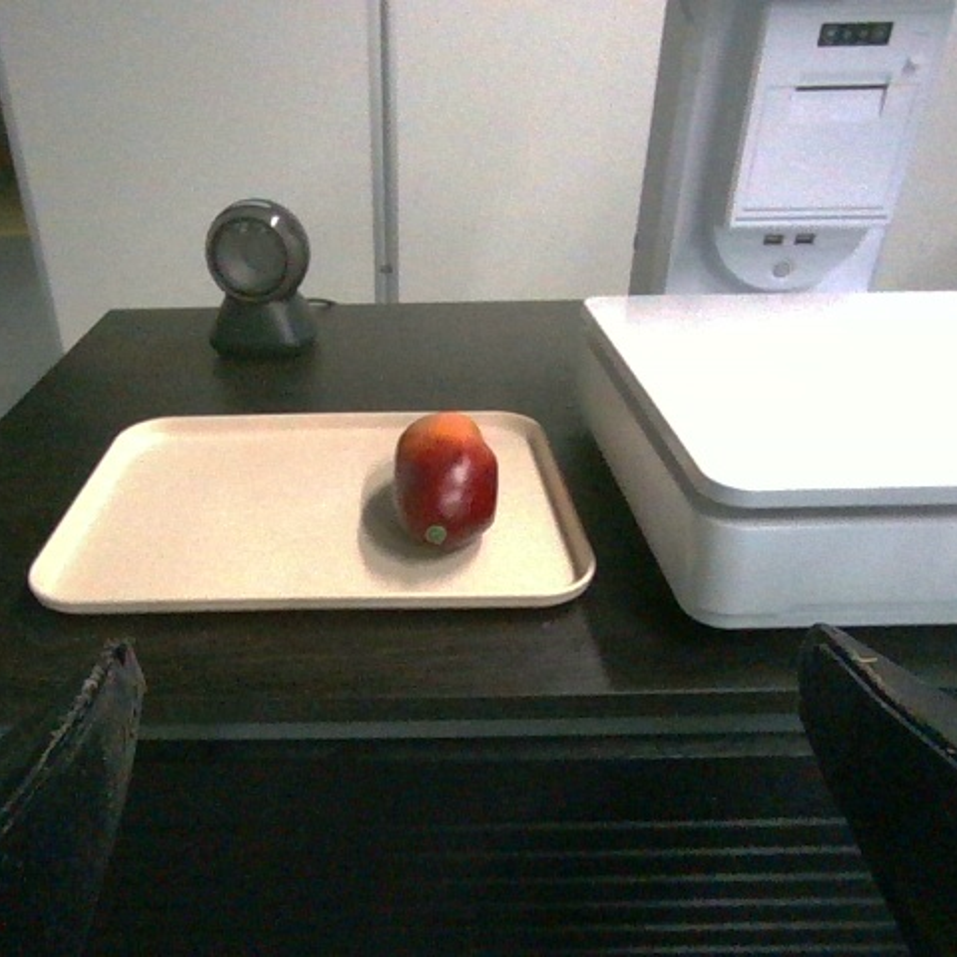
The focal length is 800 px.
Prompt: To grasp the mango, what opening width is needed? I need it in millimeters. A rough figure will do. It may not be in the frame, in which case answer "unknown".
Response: 56

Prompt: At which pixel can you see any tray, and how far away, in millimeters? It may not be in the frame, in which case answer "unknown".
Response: (238, 519), 488 millimeters

